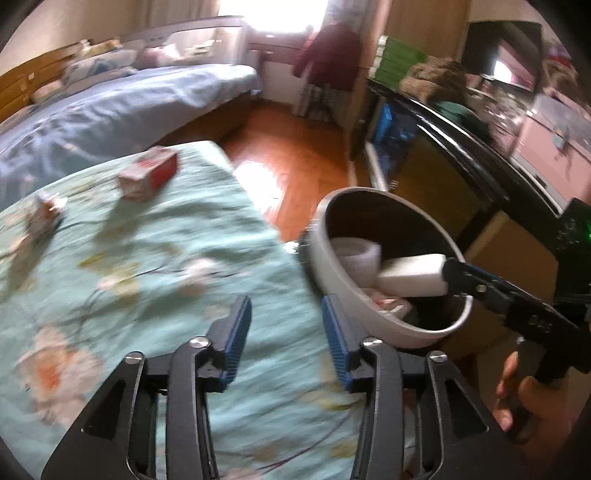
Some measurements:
### Is point (107,170) less than 60 cm away from where the picture was taken? Write 1 for yes and 0 for no.
1

### Estimate depth: point (140,362).
6.2 cm

### Tell me how much more distant point (264,134) is than point (176,70).
51.7 cm

### Depth difference? point (321,165) vs. point (106,331).
128.7 cm

### Work out how far point (107,170) is from point (176,70).
146.2 cm

### Point (353,216) — depth?
28.1 cm

